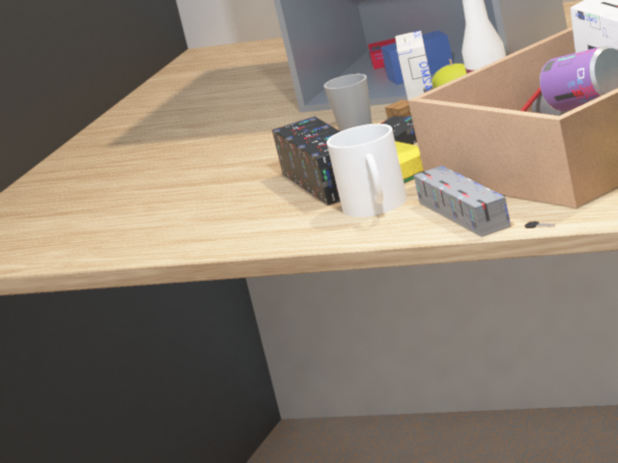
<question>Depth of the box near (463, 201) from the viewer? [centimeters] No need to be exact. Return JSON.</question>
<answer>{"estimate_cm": 277}</answer>
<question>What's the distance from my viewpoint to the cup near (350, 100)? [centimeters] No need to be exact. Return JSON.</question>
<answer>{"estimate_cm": 319}</answer>
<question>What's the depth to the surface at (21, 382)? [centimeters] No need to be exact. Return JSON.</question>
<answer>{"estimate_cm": 345}</answer>
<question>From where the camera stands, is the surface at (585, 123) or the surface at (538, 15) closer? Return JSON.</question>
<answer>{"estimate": "surface at (585, 123)"}</answer>
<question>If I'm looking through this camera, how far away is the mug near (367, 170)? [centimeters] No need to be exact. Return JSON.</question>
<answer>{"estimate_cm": 290}</answer>
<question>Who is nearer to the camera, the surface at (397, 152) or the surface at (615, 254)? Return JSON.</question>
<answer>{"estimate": "surface at (397, 152)"}</answer>
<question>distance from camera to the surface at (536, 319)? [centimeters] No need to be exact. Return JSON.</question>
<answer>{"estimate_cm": 403}</answer>
